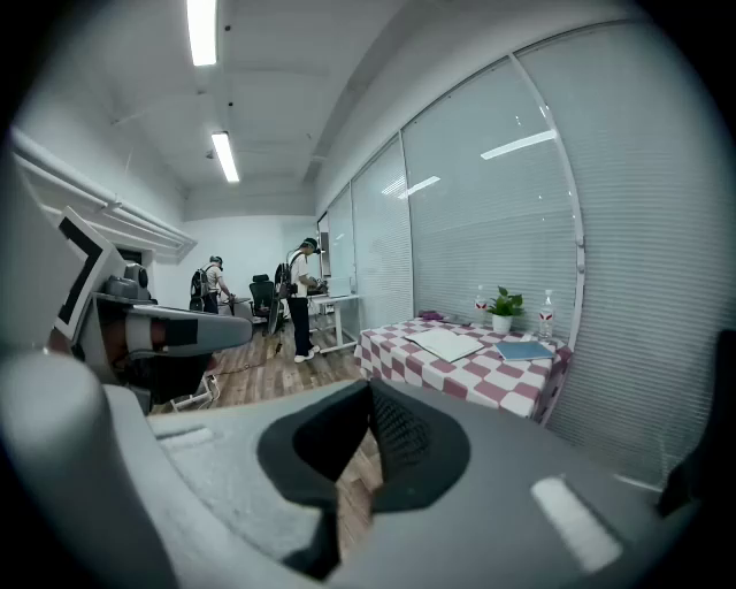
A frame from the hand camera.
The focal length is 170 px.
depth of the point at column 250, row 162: 2.5 m
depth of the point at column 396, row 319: 1.7 m
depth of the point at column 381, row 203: 1.7 m
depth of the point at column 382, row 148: 1.5 m
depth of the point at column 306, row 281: 2.0 m
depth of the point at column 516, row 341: 0.6 m
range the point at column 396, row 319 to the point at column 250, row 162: 3.9 m
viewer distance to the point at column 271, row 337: 3.0 m
